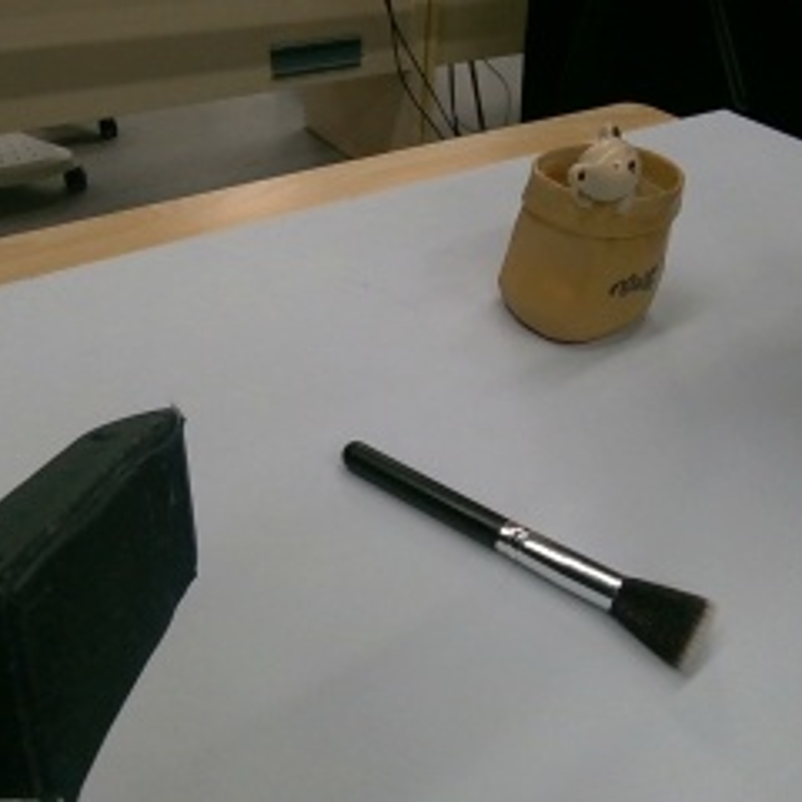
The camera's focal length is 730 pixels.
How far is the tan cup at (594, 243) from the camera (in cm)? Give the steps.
Physical span ≈ 7.6 cm
Edge pixels: (515, 220), (663, 263)
Span in pixels = √((663 − 515)² + (263 − 220)²) = 154 px
Depth = focal length × physical span / span in pixels = 730 × 7.6 / 154 = 36.0 cm
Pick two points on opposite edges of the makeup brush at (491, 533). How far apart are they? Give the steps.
Physical span ≈ 14.1 cm
Edge pixels: (347, 461), (696, 636)
Span in pixels = √((696 − 347)² + (636 − 461)²) = 390 px
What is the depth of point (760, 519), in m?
0.288
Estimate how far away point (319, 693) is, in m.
0.223
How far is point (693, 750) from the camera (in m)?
0.216
